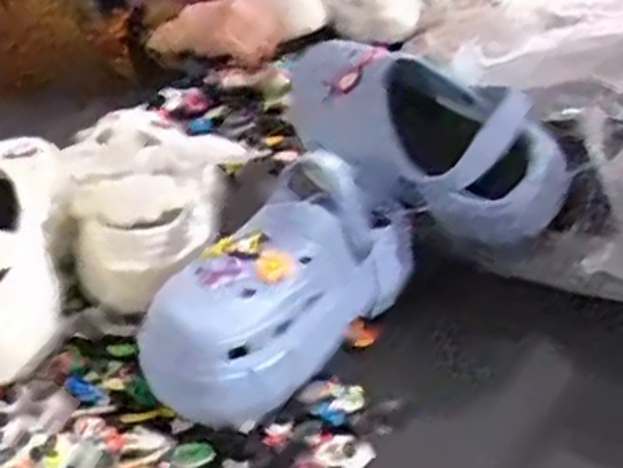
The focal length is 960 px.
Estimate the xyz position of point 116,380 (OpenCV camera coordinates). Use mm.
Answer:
(-140, 105, 688)

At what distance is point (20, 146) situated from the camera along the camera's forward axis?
0.800 m

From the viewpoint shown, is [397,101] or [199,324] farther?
[397,101]

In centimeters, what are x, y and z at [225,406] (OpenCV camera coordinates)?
(-5.8, 11.6, 64.5)

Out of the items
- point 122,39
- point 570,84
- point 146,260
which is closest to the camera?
point 146,260

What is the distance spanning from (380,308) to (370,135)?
0.482 feet

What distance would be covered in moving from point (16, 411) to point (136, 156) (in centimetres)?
20.4

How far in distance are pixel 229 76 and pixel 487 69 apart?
0.414m

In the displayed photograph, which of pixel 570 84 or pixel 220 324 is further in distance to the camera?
pixel 570 84

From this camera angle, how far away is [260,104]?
3.513 ft

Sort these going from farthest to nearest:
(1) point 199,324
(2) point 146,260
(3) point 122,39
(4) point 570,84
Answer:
(3) point 122,39 > (4) point 570,84 > (2) point 146,260 > (1) point 199,324

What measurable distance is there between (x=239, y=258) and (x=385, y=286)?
0.137 meters

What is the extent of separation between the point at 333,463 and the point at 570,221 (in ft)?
0.902

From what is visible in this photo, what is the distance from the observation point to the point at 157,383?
0.650 metres

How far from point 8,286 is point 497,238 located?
37.0 centimetres

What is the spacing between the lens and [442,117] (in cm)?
78.0

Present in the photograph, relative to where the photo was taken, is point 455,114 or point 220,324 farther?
point 455,114

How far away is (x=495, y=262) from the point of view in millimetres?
772

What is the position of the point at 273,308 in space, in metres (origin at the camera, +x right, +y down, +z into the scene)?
(-0.026, 0.050, 0.644)

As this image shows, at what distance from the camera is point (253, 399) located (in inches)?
25.43

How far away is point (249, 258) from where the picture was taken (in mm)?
650

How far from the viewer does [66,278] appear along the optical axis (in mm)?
745

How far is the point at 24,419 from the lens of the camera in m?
0.659
